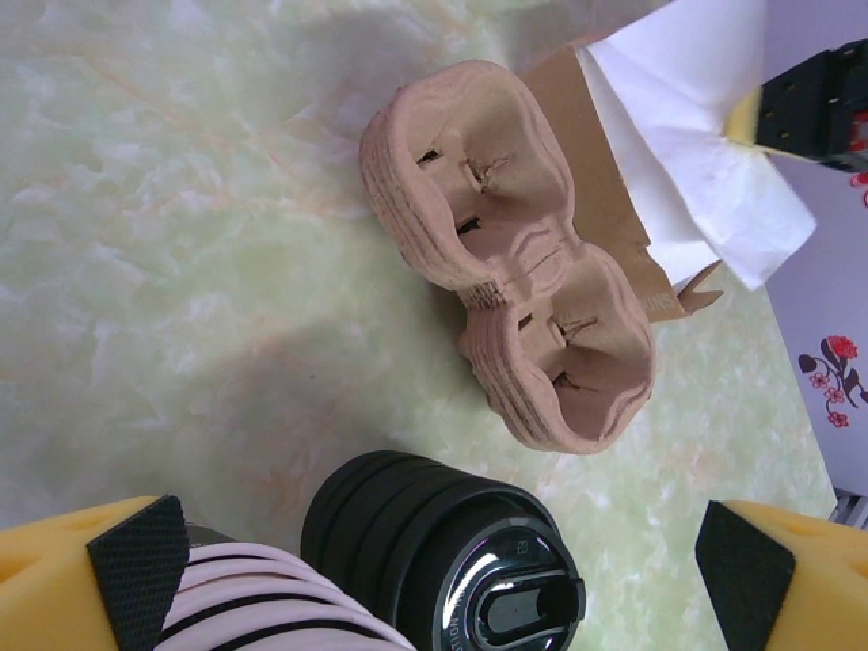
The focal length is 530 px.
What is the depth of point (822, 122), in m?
0.306
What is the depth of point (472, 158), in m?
0.311
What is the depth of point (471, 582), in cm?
19.0
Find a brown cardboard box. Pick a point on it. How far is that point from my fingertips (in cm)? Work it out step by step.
Where the fingertips would meet: pixel (440, 491), depth ≈ 9.5 cm
Brown cardboard box: pixel (606, 223), depth ≈ 37.7 cm
Forward = object depth - fingertip depth = 37.7 - 9.5 = 28.2 cm
Right of the fingertips ≈ 12.1 cm
Down from the fingertips ≈ -10.2 cm
Straight-line distance = sqrt(forward^2 + right^2 + down^2) = sqrt(28.2^2 + 12.1^2 + (-10.2)^2) = 32.3 cm
